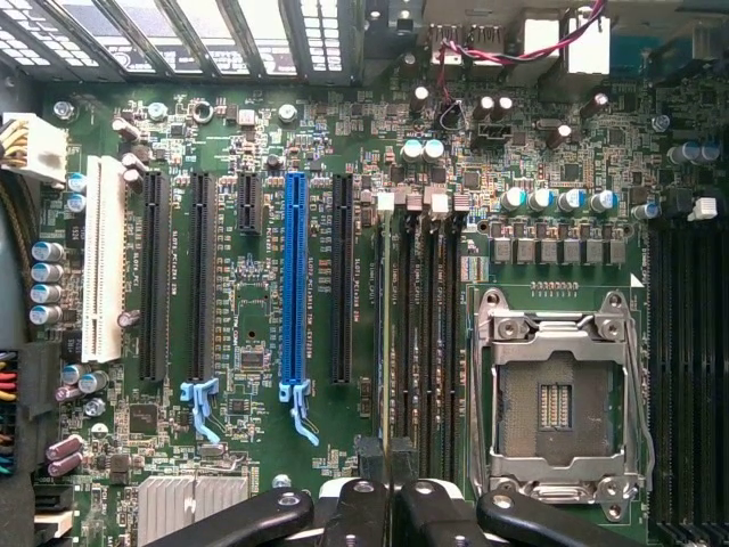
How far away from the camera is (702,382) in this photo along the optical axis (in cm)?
20.0

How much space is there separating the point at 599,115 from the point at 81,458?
0.28 meters

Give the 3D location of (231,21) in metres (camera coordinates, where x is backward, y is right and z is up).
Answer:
(-0.155, -0.046, 0.090)

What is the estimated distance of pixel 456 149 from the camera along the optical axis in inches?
8.02

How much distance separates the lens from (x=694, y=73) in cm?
19.5

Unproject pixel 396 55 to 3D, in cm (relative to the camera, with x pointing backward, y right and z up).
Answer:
(-19.8, 1.5, 9.9)

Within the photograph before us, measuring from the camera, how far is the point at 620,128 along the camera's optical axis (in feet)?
0.68

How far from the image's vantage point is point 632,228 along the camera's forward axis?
0.670 feet

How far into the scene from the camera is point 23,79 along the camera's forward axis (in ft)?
0.64

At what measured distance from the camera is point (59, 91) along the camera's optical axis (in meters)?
0.20

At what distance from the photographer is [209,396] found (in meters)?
0.20

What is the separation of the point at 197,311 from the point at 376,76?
132 millimetres

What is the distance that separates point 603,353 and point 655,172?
0.289ft

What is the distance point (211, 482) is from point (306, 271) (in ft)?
0.33
